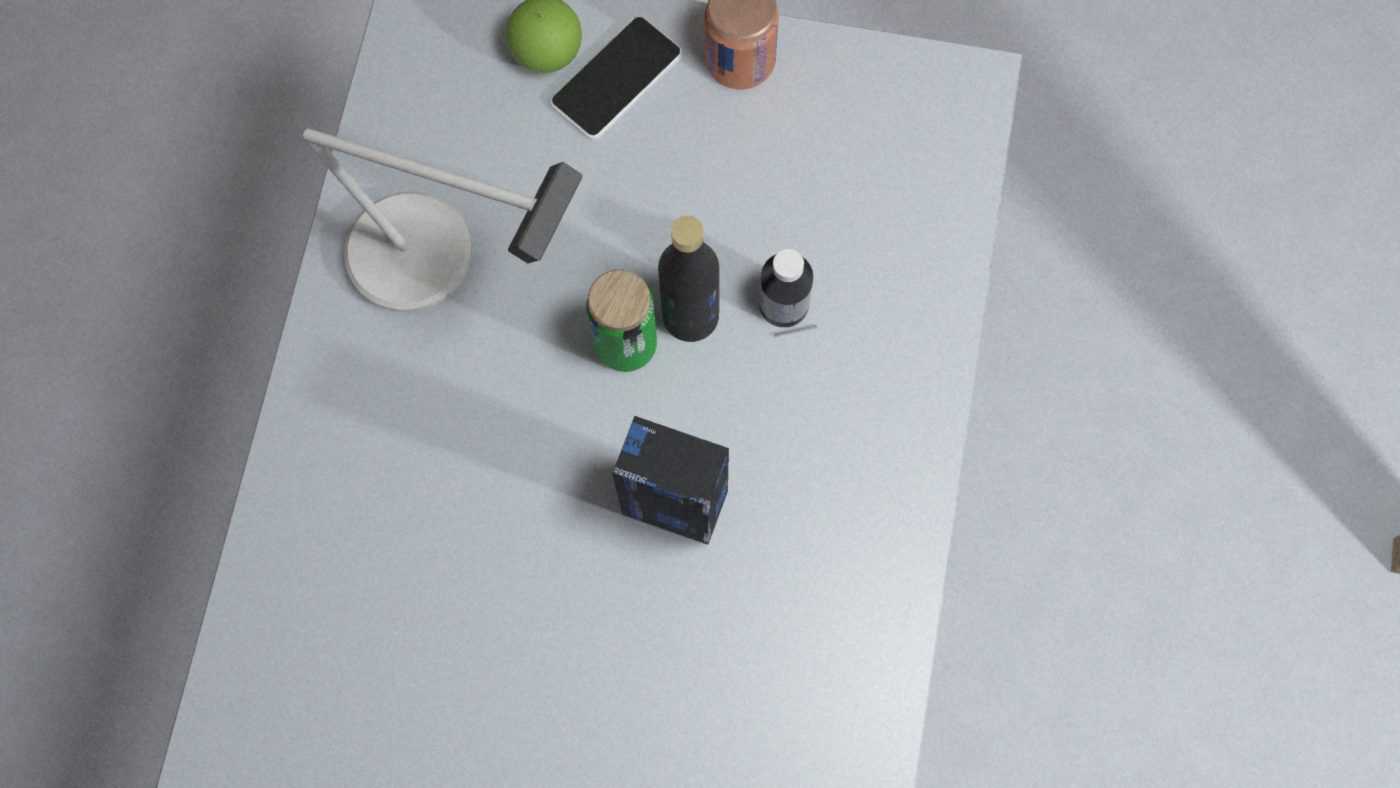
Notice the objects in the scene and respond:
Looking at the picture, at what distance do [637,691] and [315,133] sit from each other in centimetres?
61.9

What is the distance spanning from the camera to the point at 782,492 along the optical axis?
168.9cm

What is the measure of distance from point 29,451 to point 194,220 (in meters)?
0.443

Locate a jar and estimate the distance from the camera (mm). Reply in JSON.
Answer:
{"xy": [740, 41], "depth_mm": 1721}

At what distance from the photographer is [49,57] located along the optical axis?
274.7cm

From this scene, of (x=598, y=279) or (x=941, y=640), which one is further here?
(x=941, y=640)

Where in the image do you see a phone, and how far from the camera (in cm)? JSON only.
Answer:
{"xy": [616, 77], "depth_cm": 182.0}

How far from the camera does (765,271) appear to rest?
1.665m

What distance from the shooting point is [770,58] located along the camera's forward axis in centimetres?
178.3

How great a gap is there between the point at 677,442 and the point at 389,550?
0.348 metres

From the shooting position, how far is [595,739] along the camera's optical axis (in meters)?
1.618

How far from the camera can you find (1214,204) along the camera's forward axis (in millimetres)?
2650

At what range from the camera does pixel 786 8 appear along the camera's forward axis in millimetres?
2761

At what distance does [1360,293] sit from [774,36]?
1.305 meters

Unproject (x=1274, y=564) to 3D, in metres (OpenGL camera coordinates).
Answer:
(0.861, -0.255, -2.478)

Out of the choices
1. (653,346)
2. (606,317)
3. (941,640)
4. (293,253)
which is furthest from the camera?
(293,253)

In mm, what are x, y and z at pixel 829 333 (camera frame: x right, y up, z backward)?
(136, 64, -1739)

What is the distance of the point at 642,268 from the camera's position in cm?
176.2
